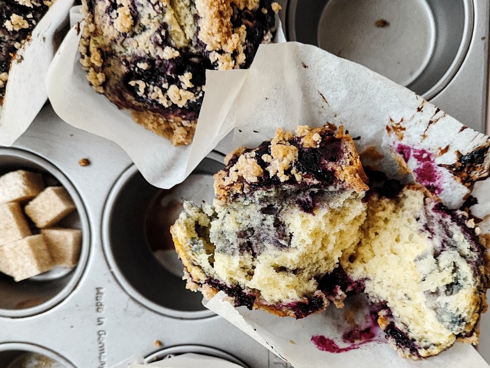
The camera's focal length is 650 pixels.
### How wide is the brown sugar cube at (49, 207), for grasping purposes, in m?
0.018 metres

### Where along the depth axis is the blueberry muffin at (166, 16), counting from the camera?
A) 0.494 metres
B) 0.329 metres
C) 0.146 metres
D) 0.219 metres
D

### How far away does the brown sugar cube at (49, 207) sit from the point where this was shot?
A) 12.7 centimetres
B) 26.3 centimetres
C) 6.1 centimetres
B

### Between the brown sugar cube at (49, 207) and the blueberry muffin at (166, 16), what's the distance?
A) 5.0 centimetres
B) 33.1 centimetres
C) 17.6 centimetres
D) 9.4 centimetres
D

